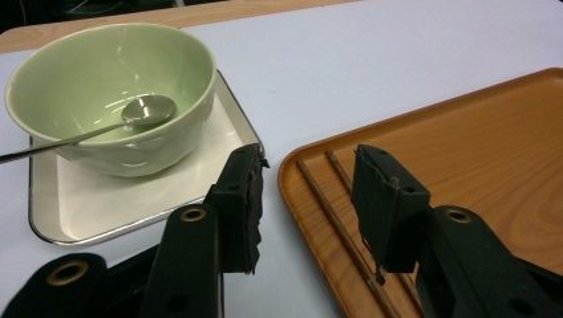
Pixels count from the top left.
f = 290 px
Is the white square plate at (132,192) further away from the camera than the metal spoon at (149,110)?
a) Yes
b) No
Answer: b)
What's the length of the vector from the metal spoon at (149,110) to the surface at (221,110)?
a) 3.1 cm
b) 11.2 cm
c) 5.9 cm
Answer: c)
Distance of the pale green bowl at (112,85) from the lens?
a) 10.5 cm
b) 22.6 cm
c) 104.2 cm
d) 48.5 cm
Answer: b)
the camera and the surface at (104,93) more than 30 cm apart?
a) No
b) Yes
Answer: a)
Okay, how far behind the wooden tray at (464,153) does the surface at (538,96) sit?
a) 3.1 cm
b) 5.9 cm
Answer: b)
